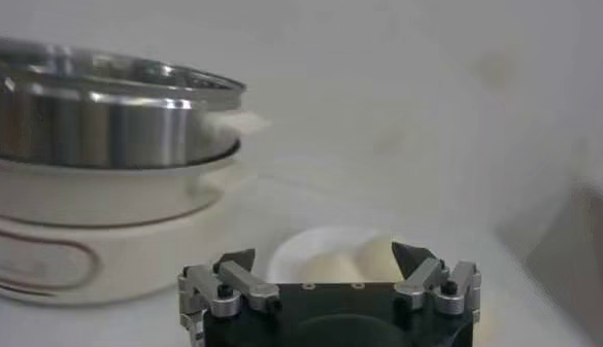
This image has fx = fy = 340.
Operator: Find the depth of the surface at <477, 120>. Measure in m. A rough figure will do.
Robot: ~0.65m
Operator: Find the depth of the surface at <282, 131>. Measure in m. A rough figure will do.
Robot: ~0.72m
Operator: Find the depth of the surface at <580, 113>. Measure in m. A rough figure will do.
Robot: ~0.62m
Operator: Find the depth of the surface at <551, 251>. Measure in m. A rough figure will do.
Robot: ~0.68m
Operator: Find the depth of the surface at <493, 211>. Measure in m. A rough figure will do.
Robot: ~0.69m
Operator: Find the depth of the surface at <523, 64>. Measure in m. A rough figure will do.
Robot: ~0.62m
